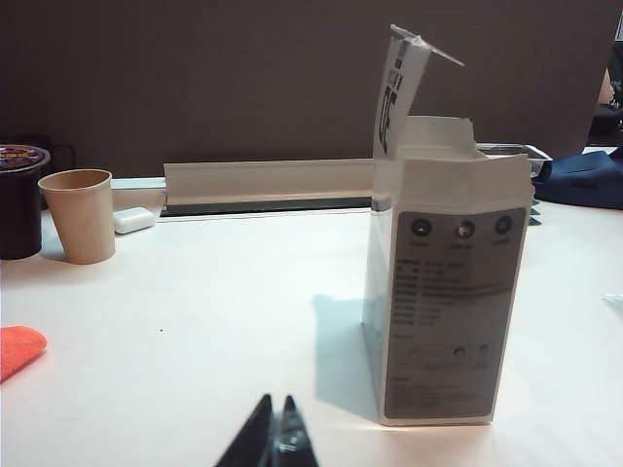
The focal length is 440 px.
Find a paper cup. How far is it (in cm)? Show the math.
Pixel: (79, 195)
Endpoints: (74, 170), (79, 264)
Apparent size = sqrt((79 - 74)^2 + (264 - 170)^2) = 94 px
Actual size: about 10.9 cm
Depth = focal length * actual size / apparent size = 440 * 10.9 / 94 = 51.0 cm
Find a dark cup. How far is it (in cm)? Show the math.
Pixel: (22, 162)
Endpoints: (24, 146), (24, 257)
Apparent size = 257 - 146 = 111 px
Actual size: about 12.8 cm
Depth = focal length * actual size / apparent size = 440 * 12.8 / 111 = 50.7 cm
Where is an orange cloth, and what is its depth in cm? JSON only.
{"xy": [22, 342], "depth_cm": 34.9}
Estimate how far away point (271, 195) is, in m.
0.737
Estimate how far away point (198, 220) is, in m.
0.630
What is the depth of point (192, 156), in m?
0.732
